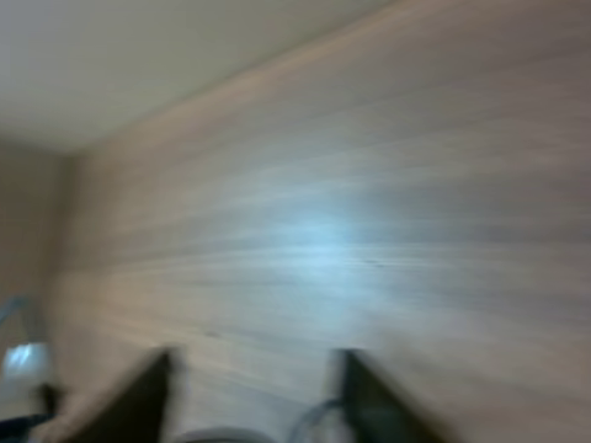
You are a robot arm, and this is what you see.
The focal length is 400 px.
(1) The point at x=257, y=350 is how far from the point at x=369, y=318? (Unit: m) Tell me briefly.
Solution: The 3D distance between the point at x=369, y=318 and the point at x=257, y=350 comes to 0.139 m.
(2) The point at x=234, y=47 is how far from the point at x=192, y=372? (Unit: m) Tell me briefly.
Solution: The 3D distance between the point at x=192, y=372 and the point at x=234, y=47 comes to 0.398 m.
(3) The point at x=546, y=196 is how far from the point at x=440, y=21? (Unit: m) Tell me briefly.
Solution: The 3D distance between the point at x=440, y=21 and the point at x=546, y=196 comes to 0.174 m.
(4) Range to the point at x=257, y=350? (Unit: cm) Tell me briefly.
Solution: The point at x=257, y=350 is at a depth of 42.5 cm.
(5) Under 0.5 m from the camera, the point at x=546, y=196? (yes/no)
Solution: yes
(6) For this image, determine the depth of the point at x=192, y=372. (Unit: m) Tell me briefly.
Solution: Seen from the camera, the point at x=192, y=372 lies at a depth of 0.485 m.
